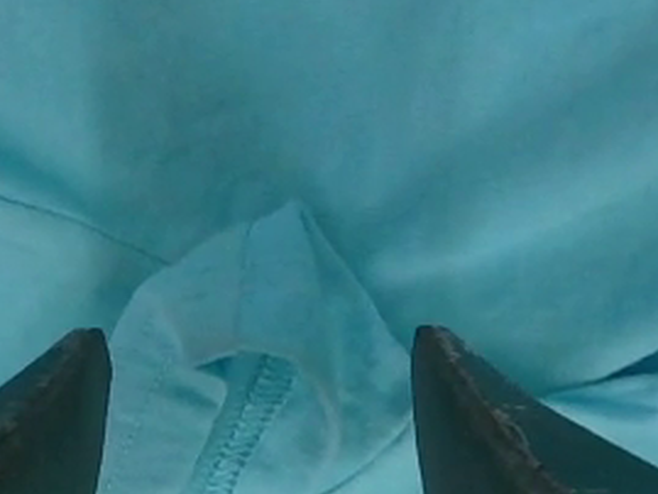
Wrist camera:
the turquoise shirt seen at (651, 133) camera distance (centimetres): 15.8
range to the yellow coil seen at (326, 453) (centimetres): No yellow coil visible.
